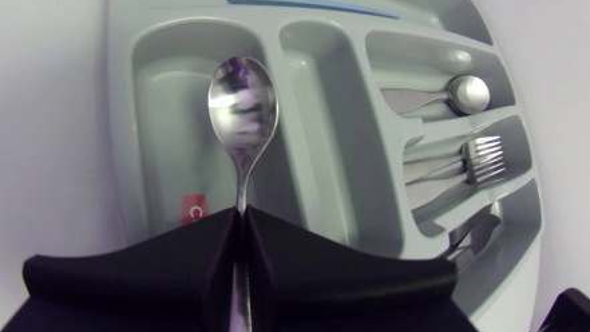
Depth-wise, which is further back, point [232, 150] or point [452, 62]? point [452, 62]
how far away is point [232, 150] from point [482, 189]
Use cm. A rough figure will do. Number only. 23
Give the depth of point [123, 185] relative to the camera. Use cm. A rough figure will do. Number only. 9
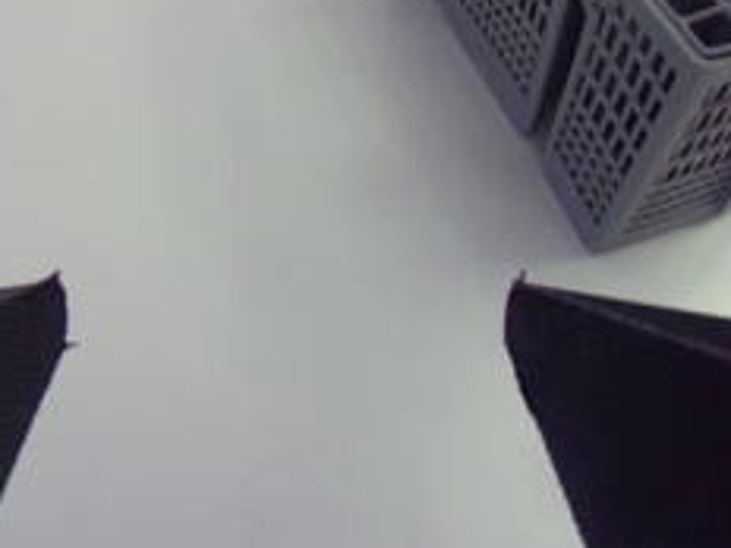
Depth-wise, which is further back, point [417, 395] or point [679, 111]? point [417, 395]
how far away is point [401, 39] from point [679, 111]
Use cm. A rough figure will do. Number only. 17
Give the depth of point [193, 502] relative to the camera. Use cm. A rough figure will do. Number only. 24
